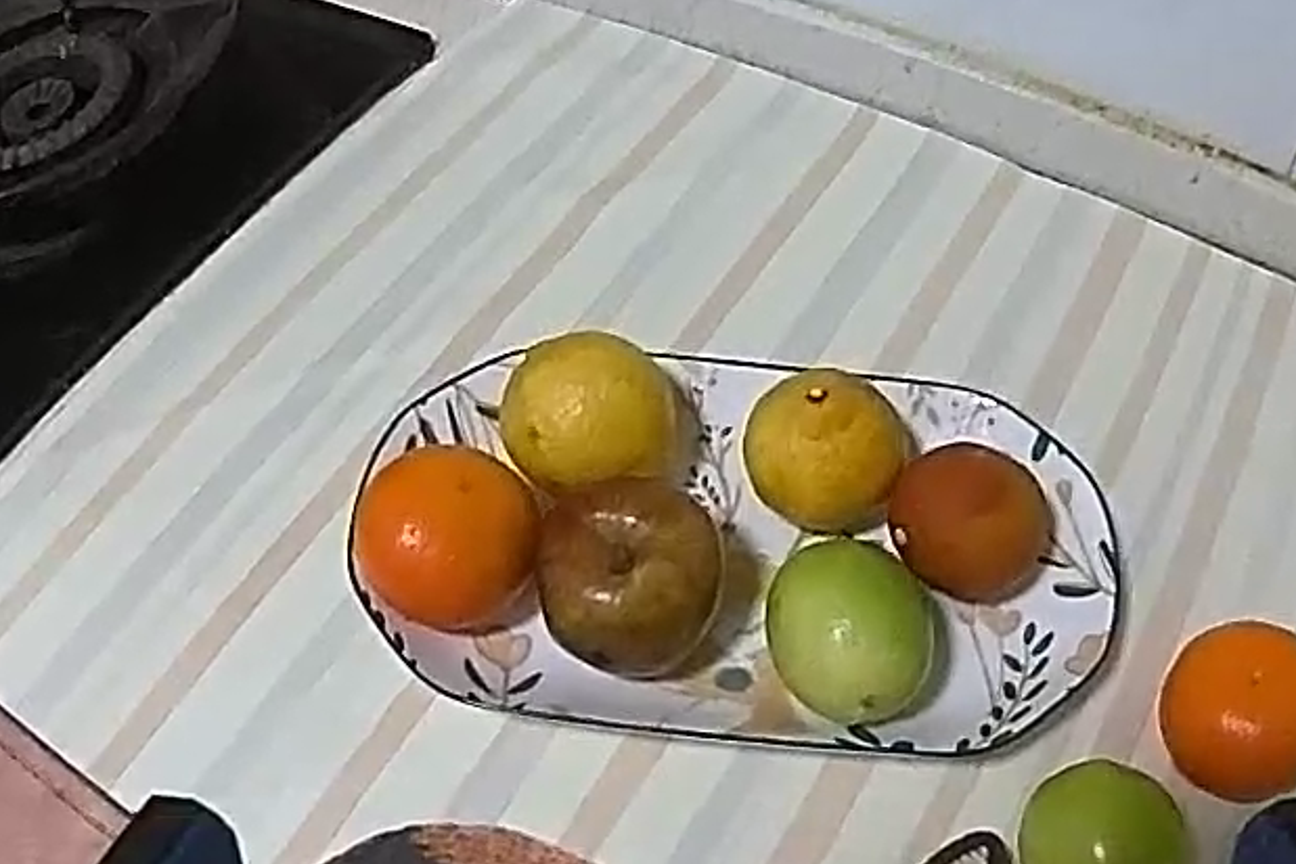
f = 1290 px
If the brown fruit seen at 633,563 and the green fruit seen at 1110,854 traded places in a tray, with the brown fruit seen at 633,563 moving to where the green fruit seen at 1110,854 is, which way in the image would the brown fruit seen at 633,563 move, left or right?
[A] right
[B] left
A
Is a left pan the correct fix for the floral plate seen at 1016,657 being off-centre?
[A] yes
[B] no
B
Does nudging the brown fruit seen at 633,563 on its left side, as the camera sees it, move it closer or farther, relative to the green fruit seen at 1110,854?
[A] farther
[B] closer
B
In a list sorted by increasing x-coordinate, would an object exactly at the image centre come after or before the floral plate seen at 1016,657?
[A] before
[B] after
A
